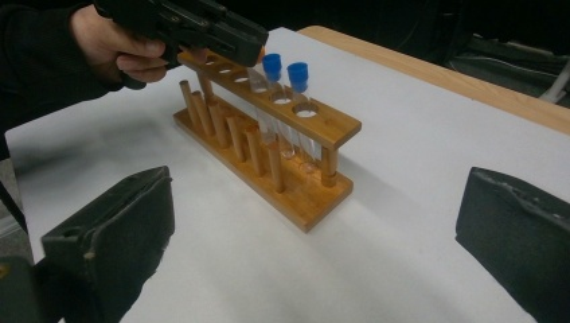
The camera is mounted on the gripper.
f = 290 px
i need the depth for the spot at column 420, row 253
Close to 9.4 in.

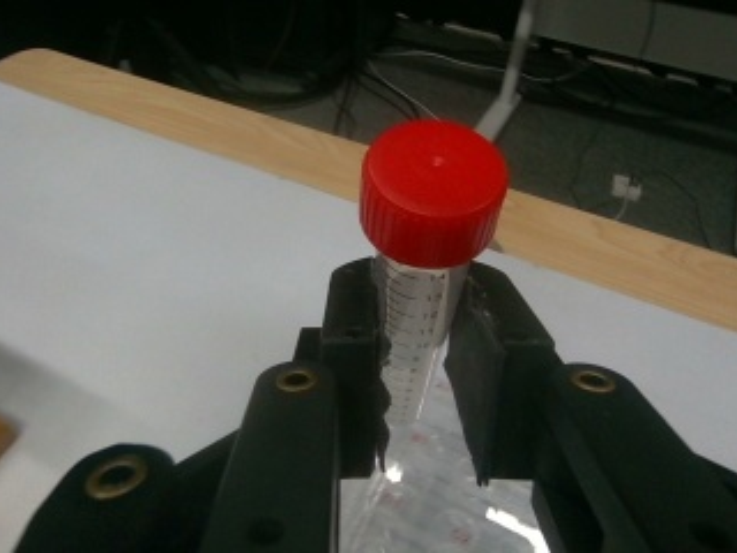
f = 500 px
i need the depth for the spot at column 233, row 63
Close to 57.5 in.

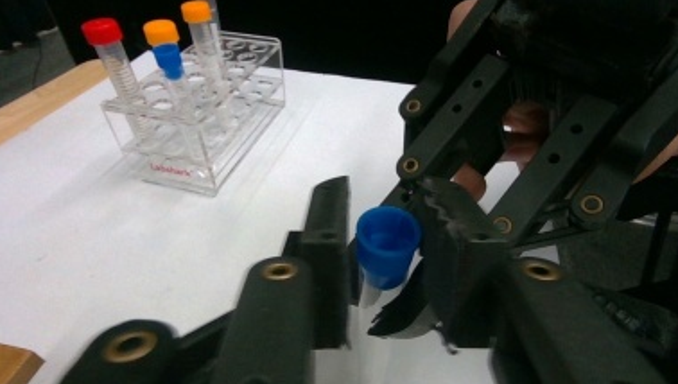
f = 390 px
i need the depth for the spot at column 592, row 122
Close to 4.1 in.

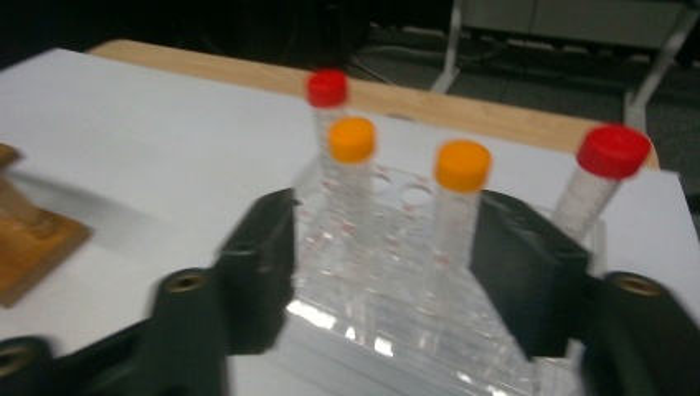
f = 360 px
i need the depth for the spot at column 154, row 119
Close to 15.6 in.

